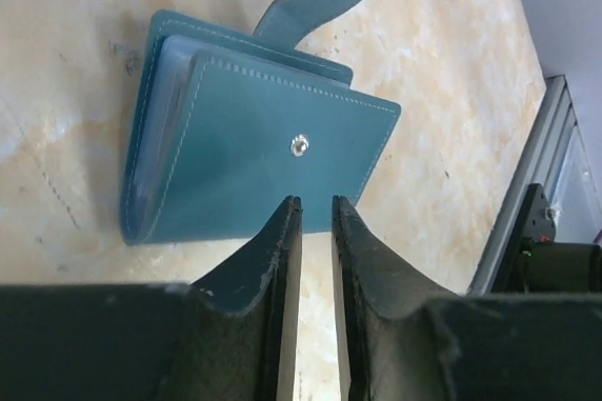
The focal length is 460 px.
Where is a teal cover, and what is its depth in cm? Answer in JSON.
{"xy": [238, 96], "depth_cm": 14.5}
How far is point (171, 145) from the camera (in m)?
0.139
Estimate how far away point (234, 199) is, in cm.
16.5
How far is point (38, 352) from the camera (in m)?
0.031
